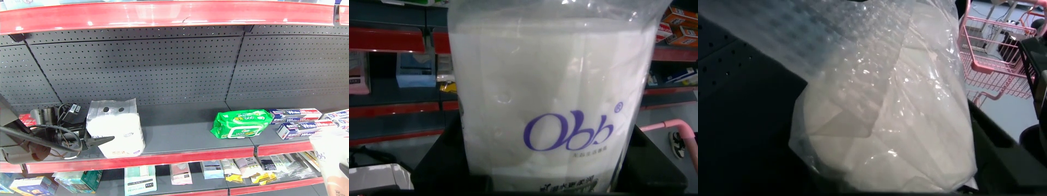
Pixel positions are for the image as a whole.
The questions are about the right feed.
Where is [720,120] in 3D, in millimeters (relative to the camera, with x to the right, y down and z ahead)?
(-205, 27, 243)

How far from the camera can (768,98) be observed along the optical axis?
28.1cm

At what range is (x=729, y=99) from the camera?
10.46 inches

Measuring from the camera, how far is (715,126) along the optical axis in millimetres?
236

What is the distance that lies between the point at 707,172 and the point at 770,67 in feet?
0.60

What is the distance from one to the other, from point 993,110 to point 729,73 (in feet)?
5.61

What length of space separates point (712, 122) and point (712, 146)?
3.8cm

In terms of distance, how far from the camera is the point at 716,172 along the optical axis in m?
0.20

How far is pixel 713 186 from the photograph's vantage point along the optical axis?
19.3 centimetres

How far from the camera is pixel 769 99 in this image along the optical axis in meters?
0.28

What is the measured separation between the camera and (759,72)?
0.31 metres

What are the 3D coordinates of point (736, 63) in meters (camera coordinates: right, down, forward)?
(-0.218, -0.060, 0.287)

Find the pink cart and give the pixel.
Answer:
(995, 54)

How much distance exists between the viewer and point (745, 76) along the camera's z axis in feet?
0.97
